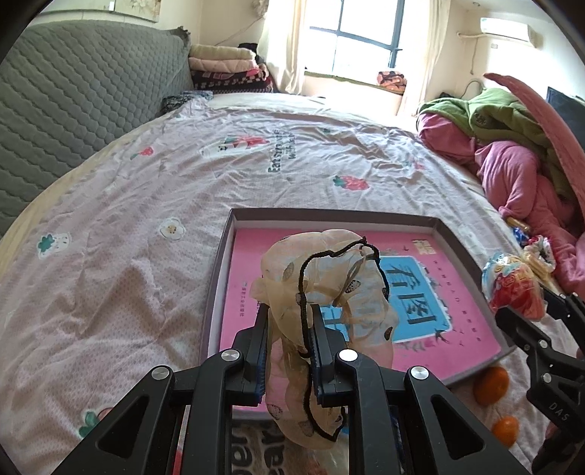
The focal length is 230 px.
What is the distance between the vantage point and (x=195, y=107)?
74.5 cm

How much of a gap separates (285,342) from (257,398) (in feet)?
0.11

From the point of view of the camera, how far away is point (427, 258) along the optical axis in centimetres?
27.1

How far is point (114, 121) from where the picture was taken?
1.932ft

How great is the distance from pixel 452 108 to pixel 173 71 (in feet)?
4.85

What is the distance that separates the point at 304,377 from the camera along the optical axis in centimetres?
8.8

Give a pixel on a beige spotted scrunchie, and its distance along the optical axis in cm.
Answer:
(325, 264), 10.9 cm

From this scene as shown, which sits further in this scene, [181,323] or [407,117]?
[407,117]

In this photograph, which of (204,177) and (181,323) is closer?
(181,323)

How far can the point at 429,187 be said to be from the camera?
1.504 ft

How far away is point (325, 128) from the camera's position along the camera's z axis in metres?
0.65

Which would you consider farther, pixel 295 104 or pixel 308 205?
pixel 295 104

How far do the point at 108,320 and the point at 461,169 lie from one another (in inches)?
40.13

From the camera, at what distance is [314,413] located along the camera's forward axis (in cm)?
7.8

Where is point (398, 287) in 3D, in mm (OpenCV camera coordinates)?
(115, 54, 230)

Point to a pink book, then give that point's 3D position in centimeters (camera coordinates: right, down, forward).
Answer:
(250, 264), at (-4.5, 2.8, 24.2)

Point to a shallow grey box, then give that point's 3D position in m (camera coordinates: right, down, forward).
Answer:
(333, 215), at (0.052, -0.028, 0.292)

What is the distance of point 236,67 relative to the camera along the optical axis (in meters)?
1.35

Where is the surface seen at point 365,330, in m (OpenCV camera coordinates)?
(0.036, 0.045, 0.104)

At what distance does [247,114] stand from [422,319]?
78.9 centimetres

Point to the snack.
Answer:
(513, 282)
